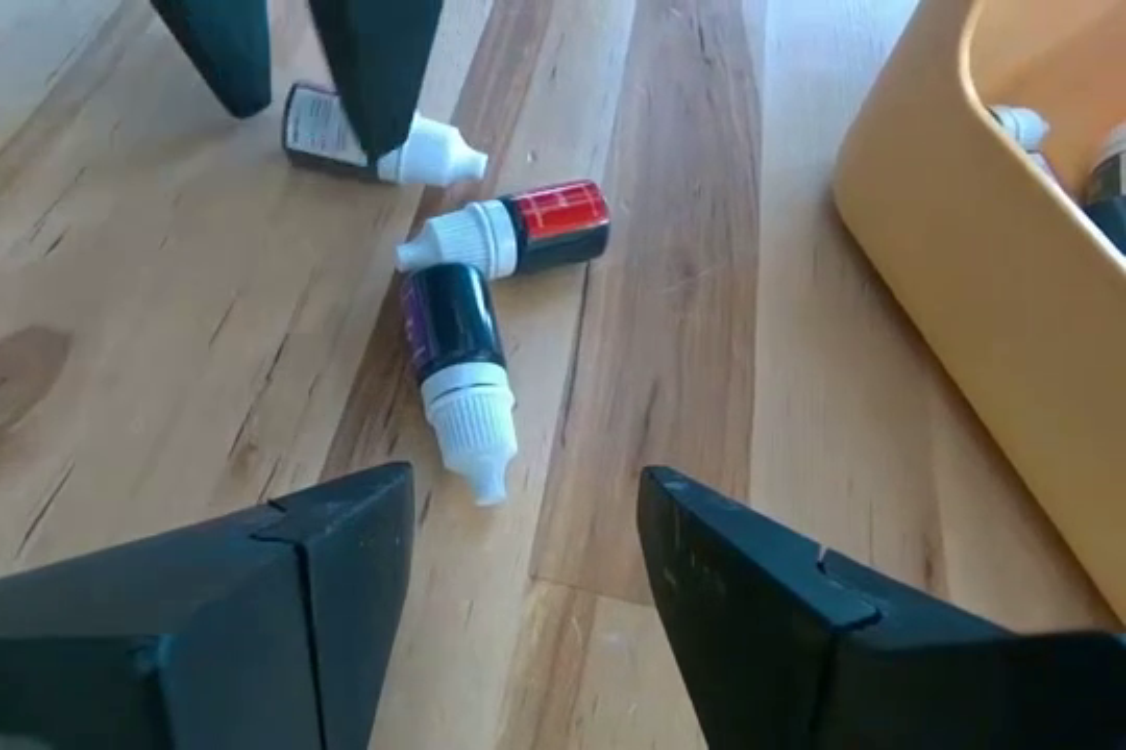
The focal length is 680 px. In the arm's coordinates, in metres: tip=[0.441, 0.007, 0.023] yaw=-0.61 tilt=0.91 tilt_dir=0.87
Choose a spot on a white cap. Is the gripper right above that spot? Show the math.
White cap: at (466, 392)
Going straight down, the gripper lands at: (508, 542)
Error right in the image ≈ -0.011 m
Error up in the image ≈ 0.023 m
Image right, in the arm's axes = (cos(yaw), sin(yaw)) = (cos(-0.61), sin(-0.61)) = (0.820, -0.573)
Image up, in the arm's axes = (-sin(yaw), cos(yaw)) = (0.573, 0.820)
Move = error right · image right + error up · image up = -0.011 · (0.820, -0.573) + 0.023 · (0.573, 0.820) = (0.004, 0.025) m
Target = tip + move = (0.441, 0.007) + (0.004, 0.025) = (0.445, 0.032) m
Length of the move = √(0.004² + 0.025²) = 0.025 m
Lined up (within 0.02 m)? 0.025 ≥ 0.02, so no
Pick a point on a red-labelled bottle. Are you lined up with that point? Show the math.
Red-labelled bottle: at (534, 230)
Going straight down, the gripper lands at: (508, 542)
Error right in the image ≈ 0.004 m
Error up in the image ≈ 0.065 m
Image right, in the arm's axes = (cos(yaw), sin(yaw)) = (cos(-0.61), sin(-0.61)) = (0.820, -0.573)
Image up, in the arm's axes = (-sin(yaw), cos(yaw)) = (0.573, 0.820)
Move = error right · image right + error up · image up = 0.004 · (0.820, -0.573) + 0.065 · (0.573, 0.820) = (0.041, 0.051) m
Target = tip + move = (0.441, 0.007) + (0.041, 0.051) = (0.482, 0.058) m
Length of the move = √(0.041² + 0.051²) = 0.065 m
Lined up (within 0.02 m)? 0.065 ≥ 0.02, so no
